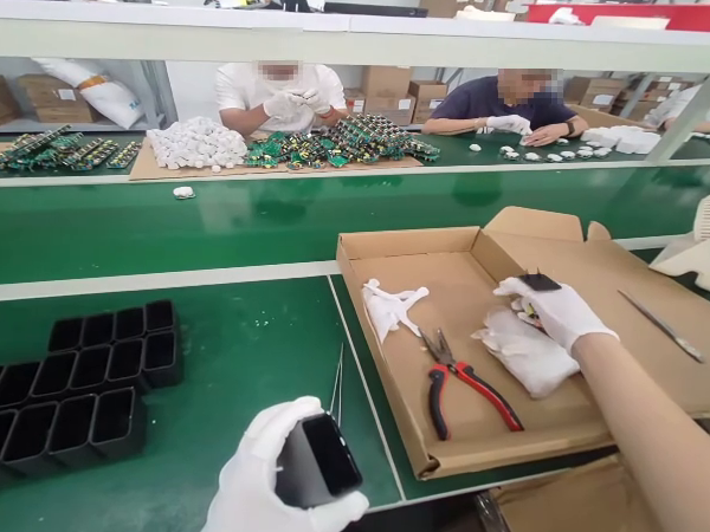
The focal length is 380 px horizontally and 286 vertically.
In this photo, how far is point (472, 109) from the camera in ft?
4.251

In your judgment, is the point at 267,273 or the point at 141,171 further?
the point at 141,171

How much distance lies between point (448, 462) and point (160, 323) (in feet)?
1.116

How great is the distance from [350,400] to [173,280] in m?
0.363

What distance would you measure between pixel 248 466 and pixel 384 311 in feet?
1.008

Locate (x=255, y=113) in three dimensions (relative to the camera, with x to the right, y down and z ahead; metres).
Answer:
(-0.291, -0.585, 0.993)

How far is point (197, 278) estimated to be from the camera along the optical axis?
612 mm

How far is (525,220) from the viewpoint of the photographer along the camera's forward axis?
0.678 meters

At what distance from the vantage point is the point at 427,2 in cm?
239.7

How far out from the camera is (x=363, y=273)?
1.978 ft

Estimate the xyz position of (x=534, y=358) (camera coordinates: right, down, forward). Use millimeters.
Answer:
(203, 136, 480)

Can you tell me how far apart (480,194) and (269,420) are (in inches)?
58.81

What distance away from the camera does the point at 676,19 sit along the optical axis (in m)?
0.465

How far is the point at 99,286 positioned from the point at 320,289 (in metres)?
0.343

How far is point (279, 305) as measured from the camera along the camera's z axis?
0.559m

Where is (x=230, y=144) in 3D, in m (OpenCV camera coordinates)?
(-0.318, -0.411, 0.884)

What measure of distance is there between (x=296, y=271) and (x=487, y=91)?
1.183 meters

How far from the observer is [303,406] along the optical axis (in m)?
0.291

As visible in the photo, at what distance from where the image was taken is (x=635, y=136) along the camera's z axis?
1.348 meters
